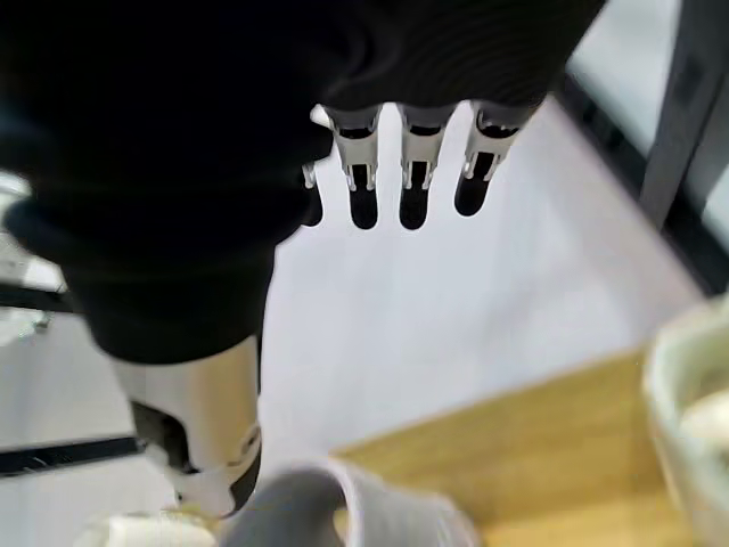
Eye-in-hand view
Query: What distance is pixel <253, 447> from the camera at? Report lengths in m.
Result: 0.100 m or so.
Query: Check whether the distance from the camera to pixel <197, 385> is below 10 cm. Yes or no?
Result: yes
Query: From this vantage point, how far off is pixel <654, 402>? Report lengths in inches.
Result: Depth: 7.0 in.
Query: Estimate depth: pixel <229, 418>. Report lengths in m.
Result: Looks like 0.086 m.
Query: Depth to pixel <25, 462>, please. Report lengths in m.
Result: Somewhere near 0.332 m.
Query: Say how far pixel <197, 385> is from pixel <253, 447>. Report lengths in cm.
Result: Looks like 3.5 cm.
